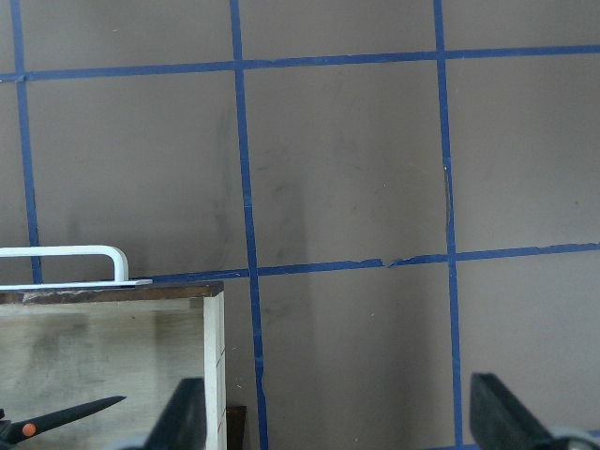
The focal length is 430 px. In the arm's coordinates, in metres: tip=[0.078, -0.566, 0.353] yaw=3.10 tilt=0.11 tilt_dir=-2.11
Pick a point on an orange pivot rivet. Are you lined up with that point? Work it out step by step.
Orange pivot rivet: pixel (30, 428)
Where the gripper would land: (297, 276)
Gap right in the picture ≈ -0.224 m
Gap up in the picture ≈ -0.100 m
Picture right, in the arm's axes = (cos(yaw), sin(yaw)) = (cos(3.10), sin(3.10)) = (-0.999, 0.042)
Picture up, in the arm's axes = (-sin(yaw), cos(yaw)) = (-0.042, -0.999)
Move = gap right · picture right + gap up · picture up = -0.224 · (-0.999, 0.042) + (-0.100) · (-0.042, -0.999) = (0.228, 0.090) m
Goal = tip + move = (0.078, -0.566) + (0.228, 0.090) = (0.306, -0.476) m
Length of the move = √(0.228² + 0.090²) = 0.245 m
Lined up (within 0.02 m)? 0.245 ≥ 0.02, so no
